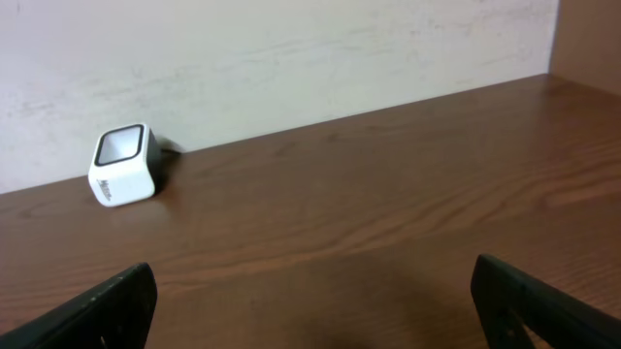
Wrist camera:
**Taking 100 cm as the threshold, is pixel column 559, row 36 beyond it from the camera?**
no

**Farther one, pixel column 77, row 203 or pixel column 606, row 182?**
pixel column 77, row 203

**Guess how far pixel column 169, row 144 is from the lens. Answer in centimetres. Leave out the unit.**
59.7

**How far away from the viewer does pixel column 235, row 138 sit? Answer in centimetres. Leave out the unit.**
60.4

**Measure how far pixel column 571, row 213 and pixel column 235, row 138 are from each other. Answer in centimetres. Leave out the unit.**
50.8

